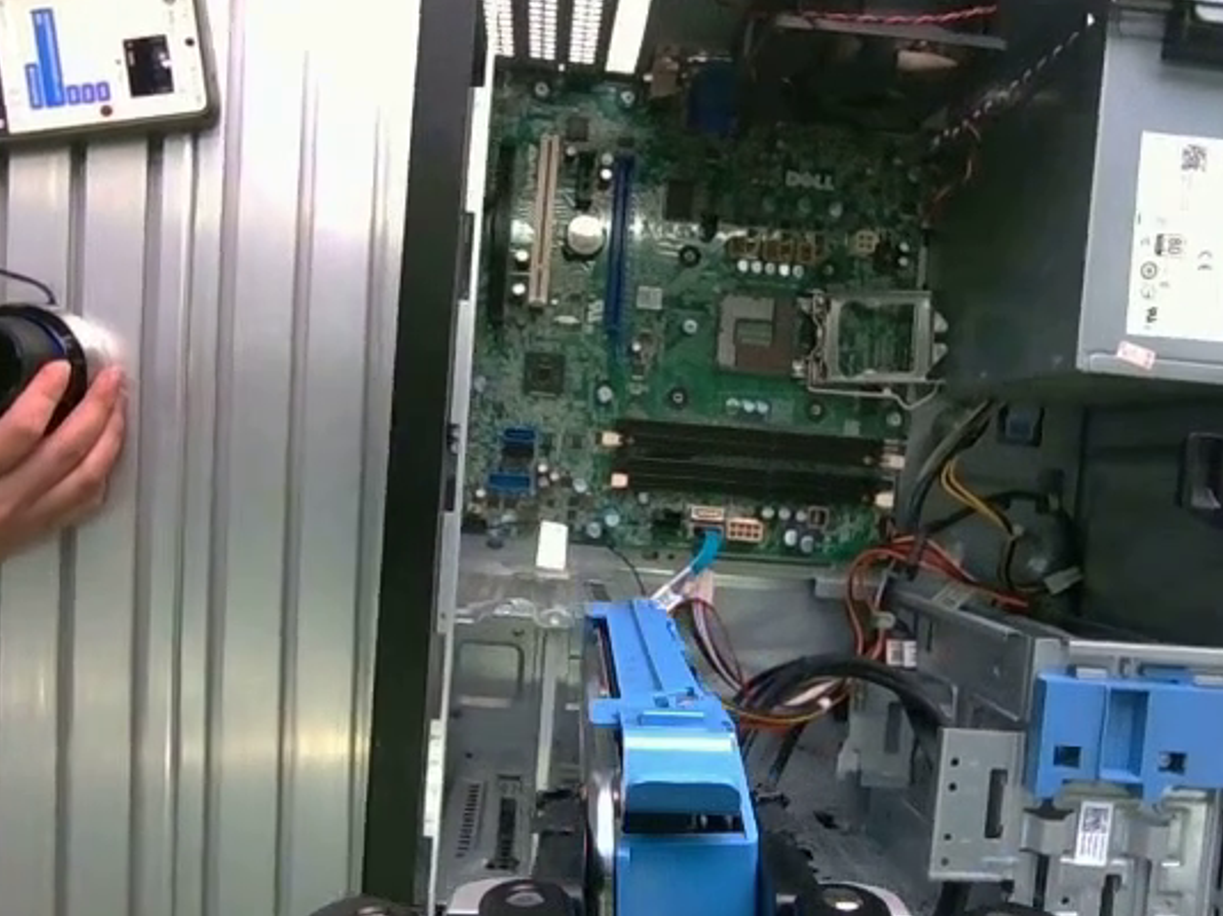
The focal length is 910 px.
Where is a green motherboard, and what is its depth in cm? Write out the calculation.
Location: (701, 312)
Edge pixels: (689, 547), (723, 125)
Size in the image = sqrt((723 - 689)^2 + (547 - 125)^2) = 423 px
Actual size: about 22.3 cm
Distance = focal length * actual size / size in the image = 910 * 22.3 / 423 = 48.0 cm
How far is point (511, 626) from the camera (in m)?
0.496
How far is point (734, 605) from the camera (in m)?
0.499
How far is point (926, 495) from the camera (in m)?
0.498
